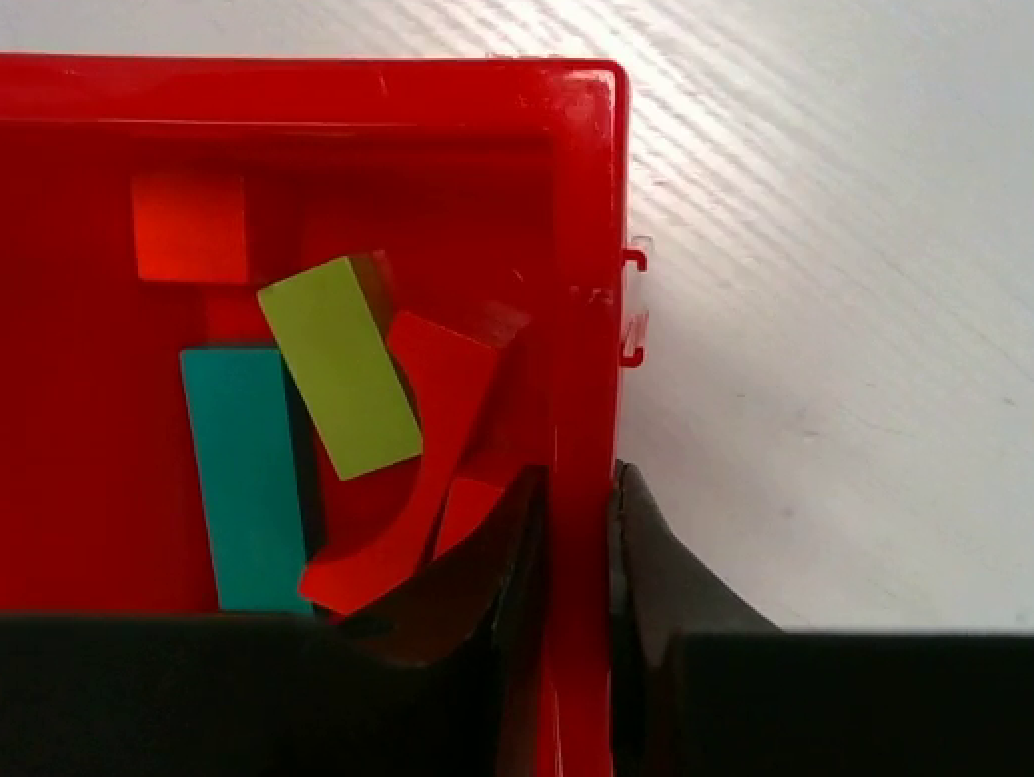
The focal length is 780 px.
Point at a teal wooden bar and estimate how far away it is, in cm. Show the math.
Location: (240, 476)
Endpoints: (201, 487), (307, 471)
Apparent size = √((307 − 201)² + (487 − 471)²) = 107 px
Actual size ≈ 2.5 cm
Depth = focal length × actual size / apparent size = 780 × 2.5 / 107 = 18.2 cm
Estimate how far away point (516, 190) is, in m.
0.174
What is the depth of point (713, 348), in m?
0.208
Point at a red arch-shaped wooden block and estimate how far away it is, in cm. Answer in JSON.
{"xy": [402, 552], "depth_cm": 17.8}
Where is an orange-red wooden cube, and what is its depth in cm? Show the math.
Location: (186, 226)
Endpoints: (212, 170), (212, 282)
Apparent size = 282 − 170 = 112 px
Actual size ≈ 2.4 cm
Depth = focal length × actual size / apparent size = 780 × 2.4 / 112 = 16.7 cm
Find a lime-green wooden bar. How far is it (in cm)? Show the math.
Location: (338, 368)
Endpoints: (313, 268), (384, 468)
Apparent size = √((384 − 313)² + (468 − 268)²) = 212 px
Actual size ≈ 4.7 cm
Depth = focal length × actual size / apparent size = 780 × 4.7 / 212 = 17.3 cm
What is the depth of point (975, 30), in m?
0.194
